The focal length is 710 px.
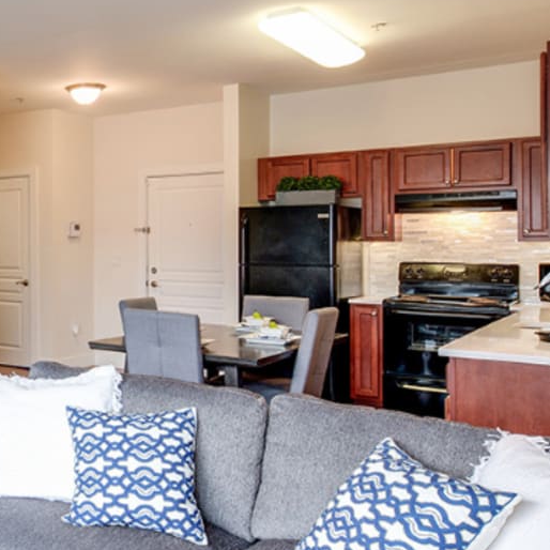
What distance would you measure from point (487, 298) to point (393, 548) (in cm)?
432

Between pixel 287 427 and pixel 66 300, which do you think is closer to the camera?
pixel 287 427

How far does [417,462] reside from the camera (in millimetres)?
1865

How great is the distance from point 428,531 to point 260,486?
63 cm

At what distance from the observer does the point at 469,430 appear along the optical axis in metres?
1.96

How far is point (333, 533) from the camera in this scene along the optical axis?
1.78 m

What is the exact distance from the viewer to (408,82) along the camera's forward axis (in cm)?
600

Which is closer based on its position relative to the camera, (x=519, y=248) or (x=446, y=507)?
(x=446, y=507)

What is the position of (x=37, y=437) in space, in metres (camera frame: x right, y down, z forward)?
(-0.77, 0.53, 2.24)

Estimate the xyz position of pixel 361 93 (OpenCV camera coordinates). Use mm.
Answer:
(709, -1536, 6165)

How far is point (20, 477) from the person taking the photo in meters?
2.21

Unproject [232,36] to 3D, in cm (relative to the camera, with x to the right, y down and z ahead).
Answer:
(-28, -153, 457)

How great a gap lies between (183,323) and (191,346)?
0.12 metres

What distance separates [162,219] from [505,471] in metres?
5.50

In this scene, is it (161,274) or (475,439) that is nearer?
(475,439)

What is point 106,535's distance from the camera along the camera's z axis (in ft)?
6.40

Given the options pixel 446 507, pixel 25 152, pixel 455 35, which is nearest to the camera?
pixel 446 507

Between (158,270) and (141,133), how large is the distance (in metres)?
1.37

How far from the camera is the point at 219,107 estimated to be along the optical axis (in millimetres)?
6687

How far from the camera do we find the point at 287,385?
4.06 meters

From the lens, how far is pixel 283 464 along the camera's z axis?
2.09 meters

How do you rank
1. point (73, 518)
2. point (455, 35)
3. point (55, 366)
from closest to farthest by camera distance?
point (73, 518) < point (55, 366) < point (455, 35)

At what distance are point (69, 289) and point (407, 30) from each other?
3982mm
